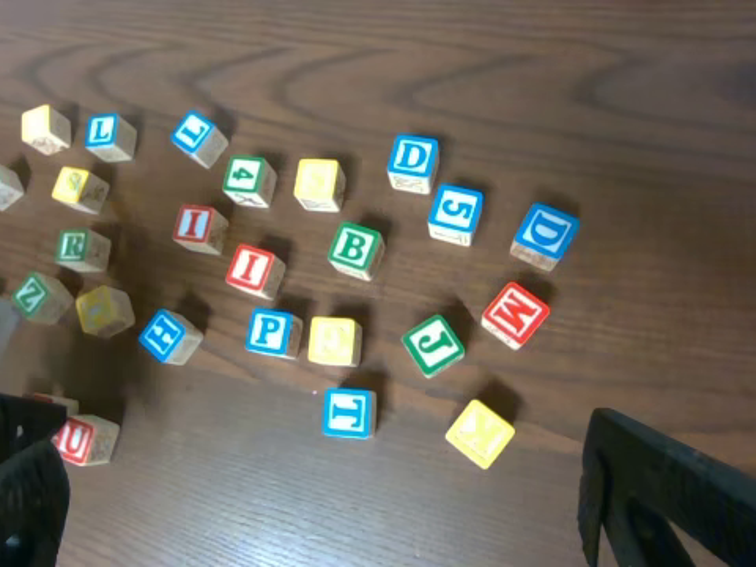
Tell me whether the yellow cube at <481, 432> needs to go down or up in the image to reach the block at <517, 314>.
up
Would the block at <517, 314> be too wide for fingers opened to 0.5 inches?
Yes.
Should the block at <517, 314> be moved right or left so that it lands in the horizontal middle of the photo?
left
